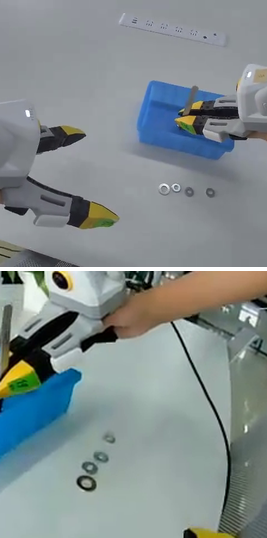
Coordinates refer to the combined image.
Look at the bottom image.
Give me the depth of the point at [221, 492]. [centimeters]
around 28.6cm
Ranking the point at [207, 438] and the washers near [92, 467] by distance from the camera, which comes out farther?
the point at [207, 438]
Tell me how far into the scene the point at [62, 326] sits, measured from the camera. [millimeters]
around 269mm
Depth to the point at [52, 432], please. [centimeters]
around 26.5cm
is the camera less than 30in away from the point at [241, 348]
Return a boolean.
false
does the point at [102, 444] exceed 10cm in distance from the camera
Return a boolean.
true
